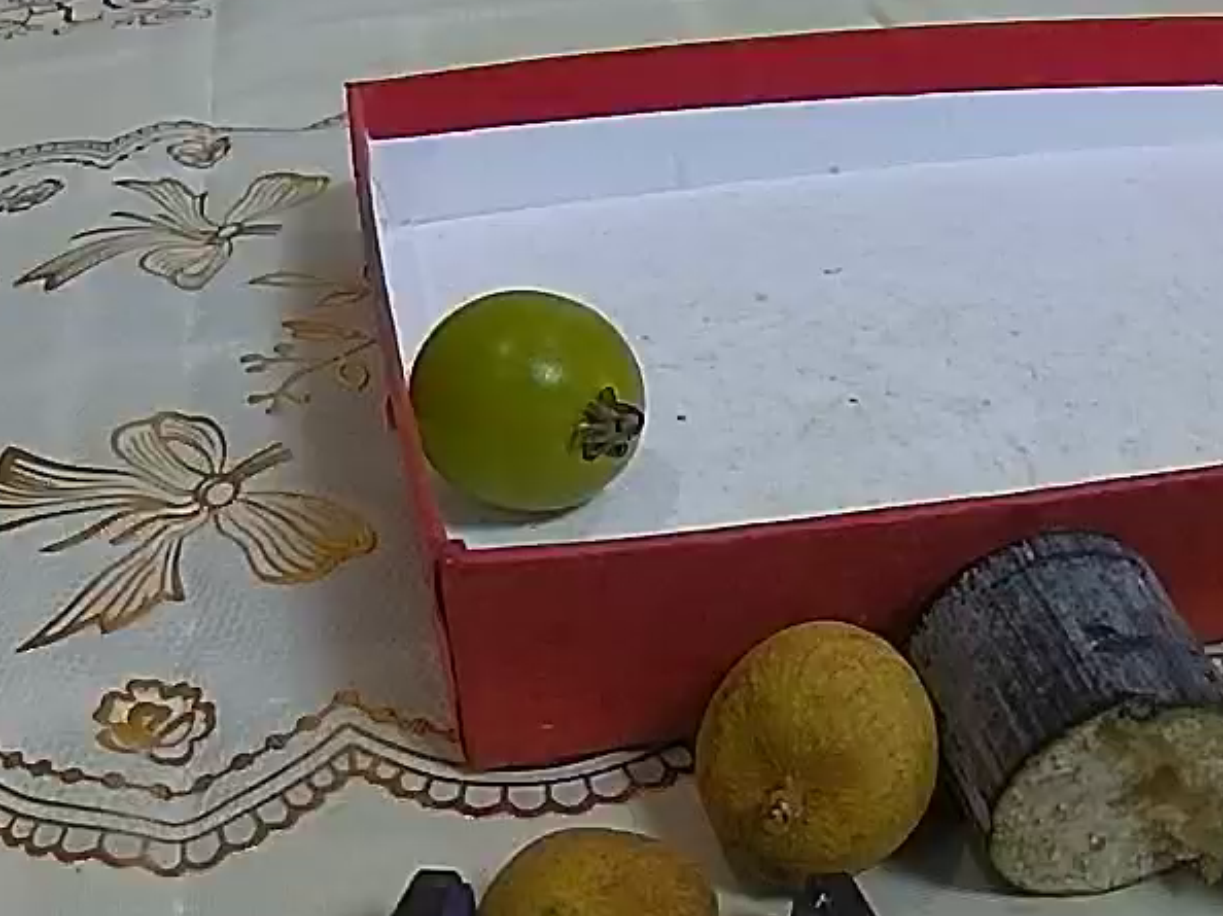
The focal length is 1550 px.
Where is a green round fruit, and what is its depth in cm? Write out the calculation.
Location: (523, 385)
Edge pixels: (412, 400), (643, 400)
Span in pixels = 643 − 412 = 231 px
Real span ≈ 3.4 cm
Distance from the camera = focal length × real span ÷ span in pixels = 1550 × 3.4 ÷ 231 = 22.8 cm
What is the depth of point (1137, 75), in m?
0.36
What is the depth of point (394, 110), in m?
0.33
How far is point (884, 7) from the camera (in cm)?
48.5
